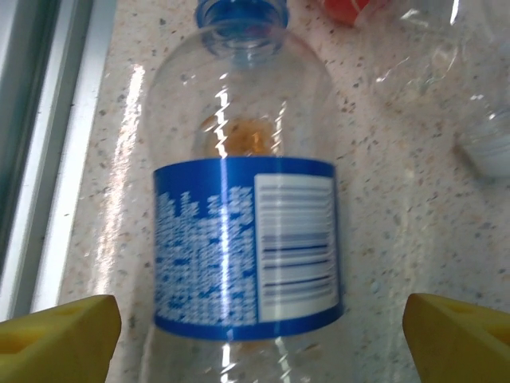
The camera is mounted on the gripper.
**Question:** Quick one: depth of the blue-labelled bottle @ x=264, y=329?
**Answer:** 69 mm

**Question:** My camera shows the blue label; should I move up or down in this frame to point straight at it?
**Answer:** Up

